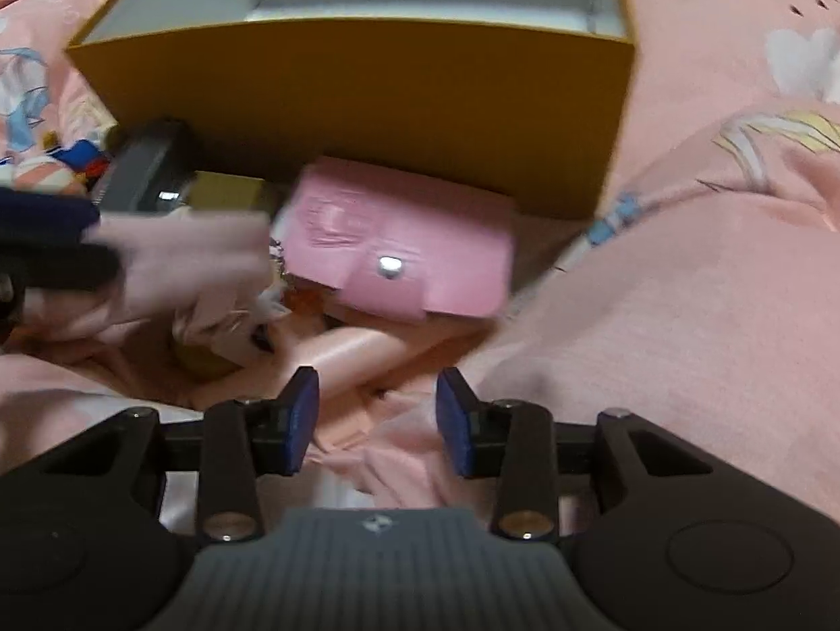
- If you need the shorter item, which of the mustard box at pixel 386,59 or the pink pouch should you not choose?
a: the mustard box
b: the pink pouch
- a
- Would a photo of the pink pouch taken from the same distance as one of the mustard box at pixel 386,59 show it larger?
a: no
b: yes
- a
